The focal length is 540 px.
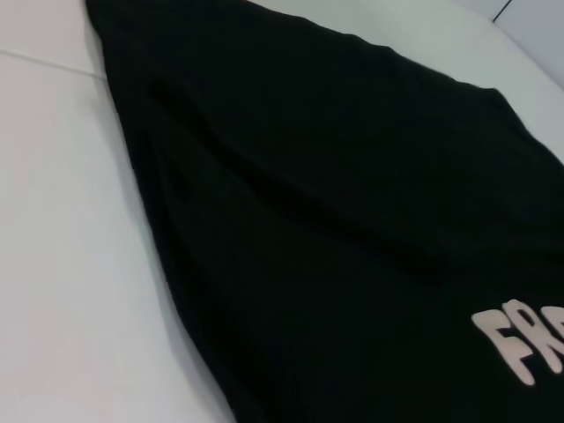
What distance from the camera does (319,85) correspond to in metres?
0.423

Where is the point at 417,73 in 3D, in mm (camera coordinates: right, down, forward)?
(148, -149, 567)

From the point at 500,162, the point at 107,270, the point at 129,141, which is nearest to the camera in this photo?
the point at 107,270

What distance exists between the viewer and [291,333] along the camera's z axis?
0.722ft

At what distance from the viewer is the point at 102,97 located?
0.290m

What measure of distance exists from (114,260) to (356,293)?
0.368 feet

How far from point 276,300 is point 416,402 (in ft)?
0.233

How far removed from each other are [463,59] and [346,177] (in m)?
0.523

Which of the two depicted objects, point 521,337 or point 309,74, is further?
point 309,74

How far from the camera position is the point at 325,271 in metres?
0.256

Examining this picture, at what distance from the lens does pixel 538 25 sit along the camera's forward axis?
1.042 metres

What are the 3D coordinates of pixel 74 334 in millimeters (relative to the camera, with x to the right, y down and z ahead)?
(-70, 42, 189)

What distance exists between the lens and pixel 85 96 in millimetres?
284

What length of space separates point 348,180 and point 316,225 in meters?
0.072

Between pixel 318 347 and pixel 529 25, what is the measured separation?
1052mm

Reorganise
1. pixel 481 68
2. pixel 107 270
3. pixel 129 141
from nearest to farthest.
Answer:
pixel 107 270 → pixel 129 141 → pixel 481 68

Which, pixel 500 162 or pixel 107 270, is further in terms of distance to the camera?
pixel 500 162

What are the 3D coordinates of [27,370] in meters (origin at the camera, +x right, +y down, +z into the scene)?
(-0.079, 0.050, 0.173)

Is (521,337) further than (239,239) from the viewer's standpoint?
Yes

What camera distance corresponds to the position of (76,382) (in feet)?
0.585

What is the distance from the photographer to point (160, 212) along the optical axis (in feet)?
0.794

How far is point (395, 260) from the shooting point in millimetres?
290

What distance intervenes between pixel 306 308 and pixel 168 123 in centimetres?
12.2
